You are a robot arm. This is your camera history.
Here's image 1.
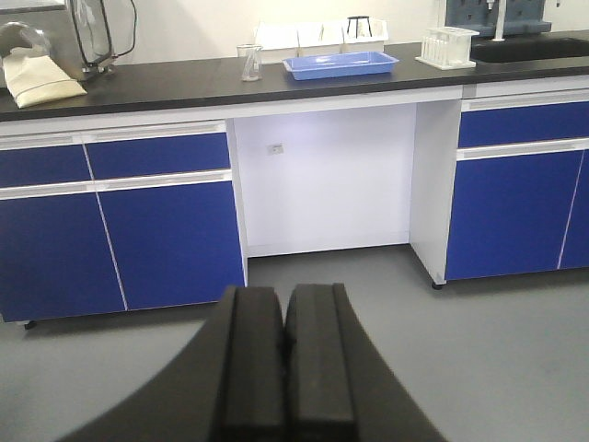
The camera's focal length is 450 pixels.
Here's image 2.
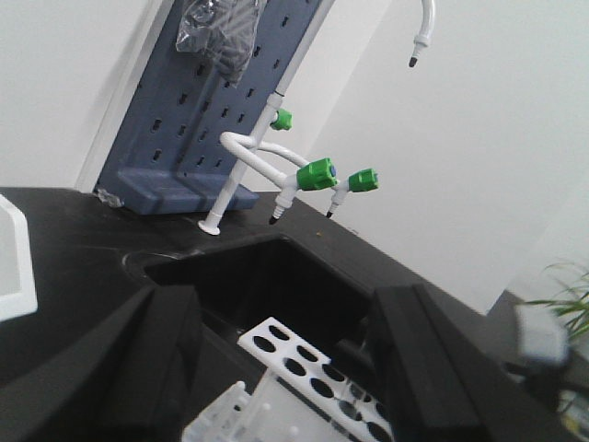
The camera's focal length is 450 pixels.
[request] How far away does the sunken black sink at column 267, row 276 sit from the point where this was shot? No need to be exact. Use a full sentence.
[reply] The distance between the lens and the sunken black sink at column 267, row 276 is 3 feet.
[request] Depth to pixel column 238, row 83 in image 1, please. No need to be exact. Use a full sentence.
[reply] As far as I can tell, pixel column 238, row 83 in image 1 is 4 feet from the camera.
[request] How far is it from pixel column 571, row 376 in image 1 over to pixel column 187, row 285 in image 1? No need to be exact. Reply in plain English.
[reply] Straight-line distance, pixel column 571, row 376 in image 1 to pixel column 187, row 285 in image 1: 4 feet.
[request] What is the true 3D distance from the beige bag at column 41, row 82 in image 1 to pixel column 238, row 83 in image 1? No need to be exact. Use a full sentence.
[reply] A string stretched from the beige bag at column 41, row 82 in image 1 to pixel column 238, row 83 in image 1 would measure 2 feet.
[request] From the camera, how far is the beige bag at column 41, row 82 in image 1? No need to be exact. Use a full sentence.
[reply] The distance from the camera to the beige bag at column 41, row 82 in image 1 is 4 feet.
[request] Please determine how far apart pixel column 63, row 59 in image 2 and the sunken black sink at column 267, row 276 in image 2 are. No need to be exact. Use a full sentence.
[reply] The distance separating pixel column 63, row 59 in image 2 and the sunken black sink at column 267, row 276 in image 2 is roughly 2 feet.
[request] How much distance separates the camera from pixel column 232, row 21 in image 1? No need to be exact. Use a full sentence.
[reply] Seen from the camera, pixel column 232, row 21 in image 1 lies at a depth of 6 feet.
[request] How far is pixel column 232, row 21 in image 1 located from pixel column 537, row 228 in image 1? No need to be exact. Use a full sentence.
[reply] distance from pixel column 232, row 21 in image 1 to pixel column 537, row 228 in image 1 is roughly 4 feet
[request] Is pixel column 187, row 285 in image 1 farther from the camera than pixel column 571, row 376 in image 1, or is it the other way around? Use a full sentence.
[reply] Out of pixel column 187, row 285 in image 1 and pixel column 571, row 376 in image 1, the one further from the camera is pixel column 187, row 285 in image 1.
